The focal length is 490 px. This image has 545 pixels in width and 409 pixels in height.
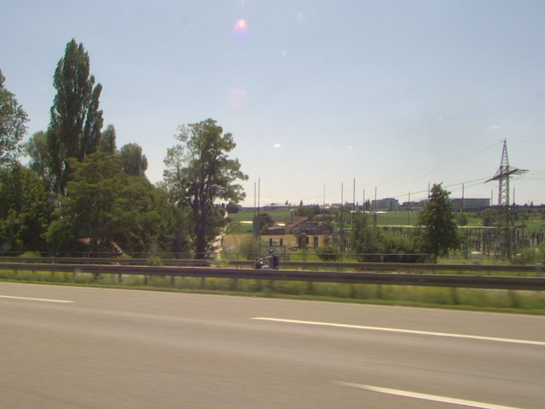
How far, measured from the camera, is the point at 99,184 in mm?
43784

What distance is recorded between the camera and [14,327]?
868cm

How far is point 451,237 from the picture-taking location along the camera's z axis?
264 ft

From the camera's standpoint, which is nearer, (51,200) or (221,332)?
(221,332)

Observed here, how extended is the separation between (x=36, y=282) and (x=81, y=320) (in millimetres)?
11437

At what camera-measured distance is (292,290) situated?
582 inches

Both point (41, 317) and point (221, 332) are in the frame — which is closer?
point (221, 332)

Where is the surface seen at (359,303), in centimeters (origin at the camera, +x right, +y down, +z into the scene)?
(232, 257, 1328)

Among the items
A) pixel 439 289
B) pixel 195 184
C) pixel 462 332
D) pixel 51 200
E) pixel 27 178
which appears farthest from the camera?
pixel 51 200

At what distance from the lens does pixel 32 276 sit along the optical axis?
20.3 m

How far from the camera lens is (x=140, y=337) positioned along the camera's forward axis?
801 centimetres

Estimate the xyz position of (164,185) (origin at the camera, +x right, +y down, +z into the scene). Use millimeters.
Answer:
(-13085, -2168, 58424)

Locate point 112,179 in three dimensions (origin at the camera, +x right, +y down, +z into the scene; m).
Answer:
(-16.10, -2.46, 48.12)

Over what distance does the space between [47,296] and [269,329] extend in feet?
29.4

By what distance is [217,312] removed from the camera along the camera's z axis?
11334 mm

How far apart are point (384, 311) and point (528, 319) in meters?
2.99

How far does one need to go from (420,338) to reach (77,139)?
70545mm

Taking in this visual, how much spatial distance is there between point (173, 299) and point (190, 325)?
5.18 m

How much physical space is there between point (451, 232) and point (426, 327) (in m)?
76.2

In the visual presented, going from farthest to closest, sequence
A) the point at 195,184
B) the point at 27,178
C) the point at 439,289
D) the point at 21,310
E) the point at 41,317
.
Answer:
the point at 27,178 → the point at 195,184 → the point at 439,289 → the point at 21,310 → the point at 41,317

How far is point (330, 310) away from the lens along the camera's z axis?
12049 mm

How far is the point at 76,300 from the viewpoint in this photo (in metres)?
13.6

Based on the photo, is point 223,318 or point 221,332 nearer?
point 221,332
